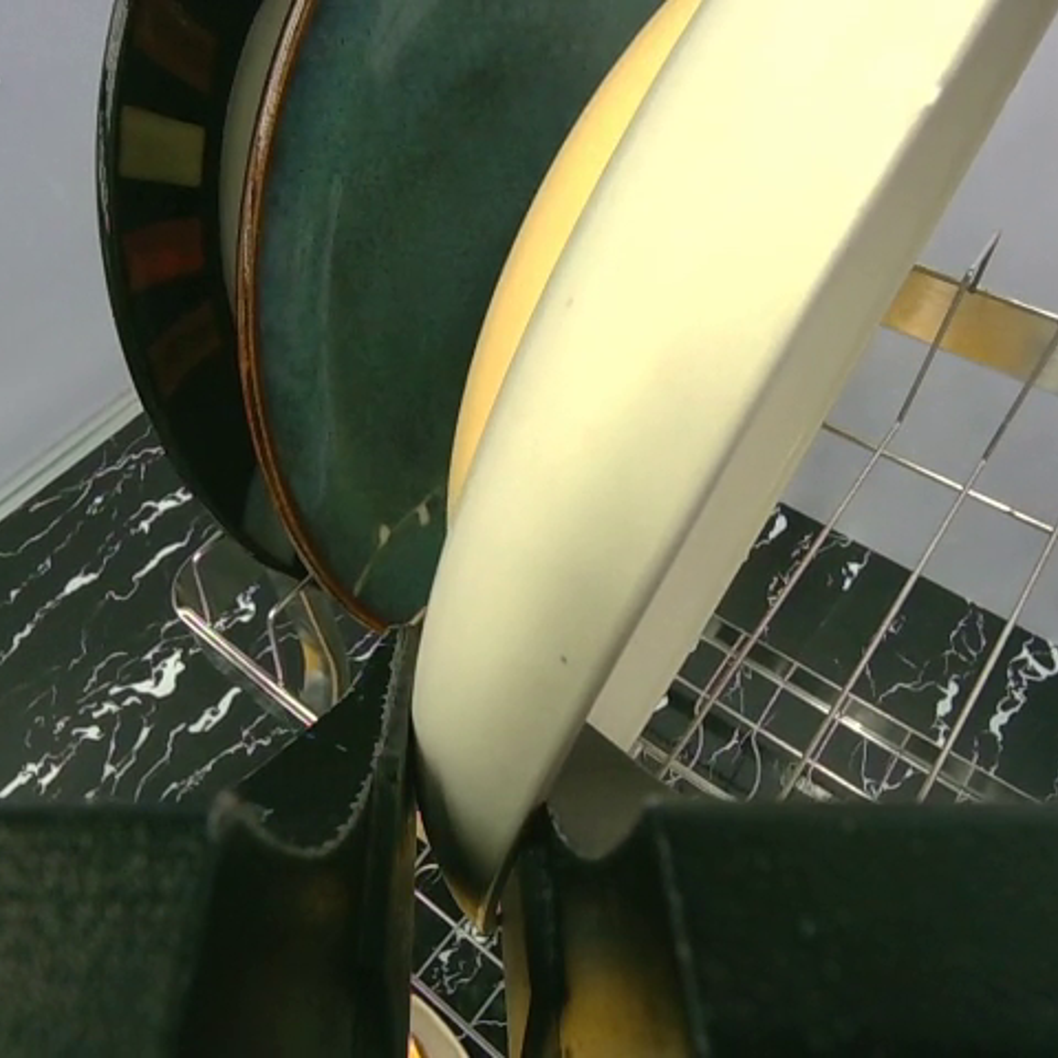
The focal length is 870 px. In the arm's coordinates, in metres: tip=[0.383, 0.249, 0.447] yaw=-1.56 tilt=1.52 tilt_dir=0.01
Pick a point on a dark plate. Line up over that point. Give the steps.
Dark plate: at (417, 122)
Where the gripper would land: (524, 1029)
Offset right in the picture ≈ -0.003 m
Offset up in the picture ≈ 0.096 m
Picture right, in the arm's axes = (cos(yaw), sin(yaw)) = (cos(-1.56), sin(-1.56)) = (0.011, -1.000)
Picture up, in the arm's axes = (-sin(yaw), cos(yaw)) = (1.000, 0.011)
Move = offset right × picture right + offset up × picture up = -0.003 × (0.011, -1.000) + 0.096 × (1.000, 0.011) = (0.096, 0.004) m
Target = tip + move = (0.383, 0.249) + (0.096, 0.004) = (0.479, 0.253) m
Distance to move = √(0.096² + 0.004²) = 0.096 m
Lined up to begin with (within 0.02 m)? 0.096 ≥ 0.02, so no
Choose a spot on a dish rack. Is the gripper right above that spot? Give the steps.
Dish rack: at (719, 739)
Where the gripper would land: (524, 1029)
Offset right in the picture ≈ 0.132 m
Offset up in the picture ≈ 0.153 m
Picture right, in the arm's axes = (cos(yaw), sin(yaw)) = (cos(-1.56), sin(-1.56)) = (0.011, -1.000)
Picture up, in the arm's axes = (-sin(yaw), cos(yaw)) = (1.000, 0.011)
Move = offset right × picture right + offset up × picture up = 0.132 × (0.011, -1.000) + 0.153 × (1.000, 0.011) = (0.154, -0.130) m
Target = tip + move = (0.383, 0.249) + (0.154, -0.130) = (0.537, 0.119) m
Distance to move = √(0.154² + (-0.130)²) = 0.202 m
Lined up (within 0.02 m)? 0.202 ≥ 0.02, so no
